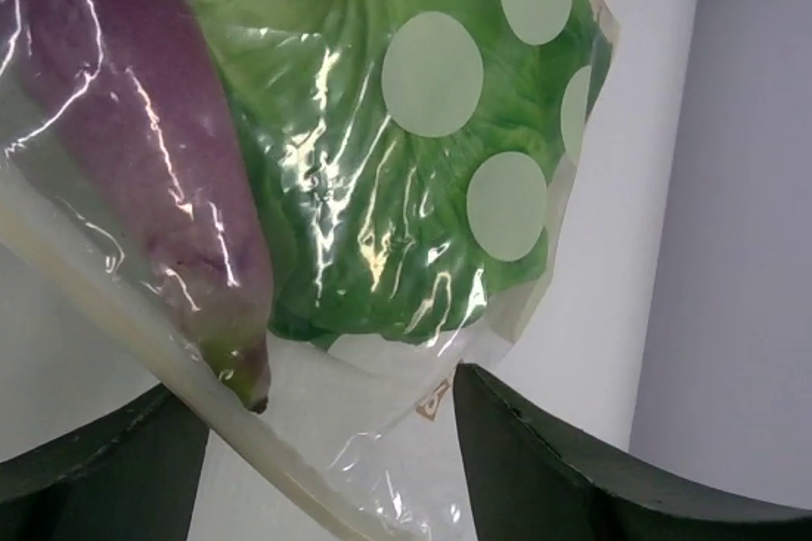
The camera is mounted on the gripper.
[request] Consider the bag at [284, 155]. Is the purple eggplant at [90, 19] to its right or its left in the image?
[reply] left
[request] What vertical direction in the picture is the bag at [284, 155] from the purple eggplant at [90, 19], up or down?
[reply] down
[request] Moving 0.5 inches along the pointing direction, do the gripper's fingertips overshoot the bag at [284, 155]? Return a boolean.
[reply] false
[request] If the gripper moves 1.6 inches forward, will its fingertips overshoot the purple eggplant at [90, 19]? Return a boolean.
[reply] true
